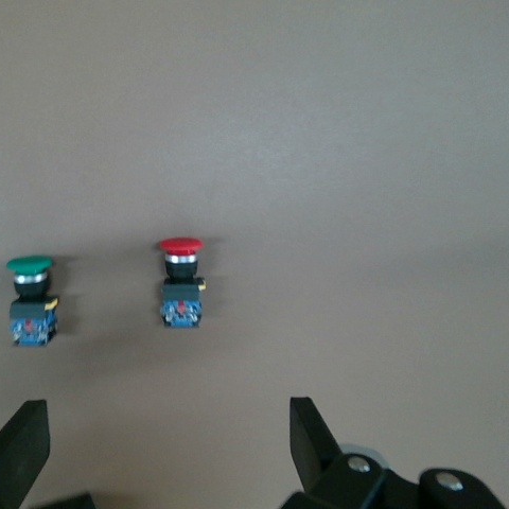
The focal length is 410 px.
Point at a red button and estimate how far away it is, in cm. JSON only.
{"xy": [180, 246], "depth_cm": 36.1}
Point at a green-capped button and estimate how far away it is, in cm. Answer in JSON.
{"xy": [28, 265], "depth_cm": 36.5}
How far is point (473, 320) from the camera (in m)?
0.396
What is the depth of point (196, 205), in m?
0.382
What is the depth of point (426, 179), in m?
0.377
